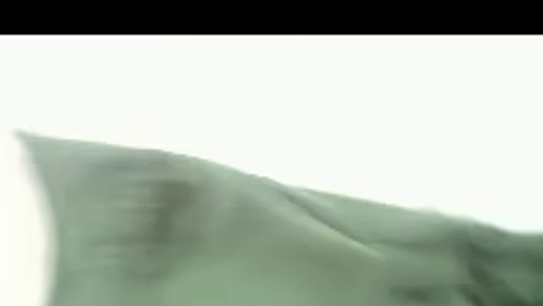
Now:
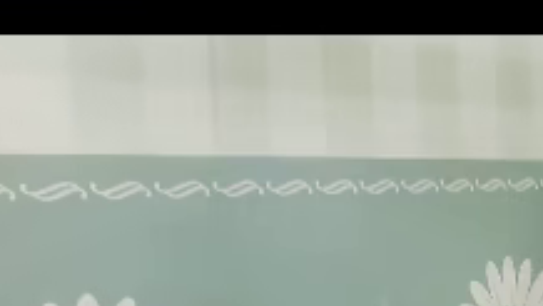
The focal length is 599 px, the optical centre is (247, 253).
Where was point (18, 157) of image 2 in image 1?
out of view
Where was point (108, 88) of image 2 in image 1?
out of view
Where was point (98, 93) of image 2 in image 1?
out of view
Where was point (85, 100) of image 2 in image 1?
out of view
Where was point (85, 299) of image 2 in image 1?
out of view
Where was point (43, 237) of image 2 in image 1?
out of view
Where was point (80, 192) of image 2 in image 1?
out of view
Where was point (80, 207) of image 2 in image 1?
out of view
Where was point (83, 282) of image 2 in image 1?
out of view
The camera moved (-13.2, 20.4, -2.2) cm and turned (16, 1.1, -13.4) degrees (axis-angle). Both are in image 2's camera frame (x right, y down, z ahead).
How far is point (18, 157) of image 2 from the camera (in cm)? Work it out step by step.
In image 1: out of view, so can't triangulate
Estimated depth ≈ 29.6 cm
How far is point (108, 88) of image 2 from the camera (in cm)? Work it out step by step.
In image 1: out of view, so can't triangulate
Estimated depth ≈ 31.6 cm
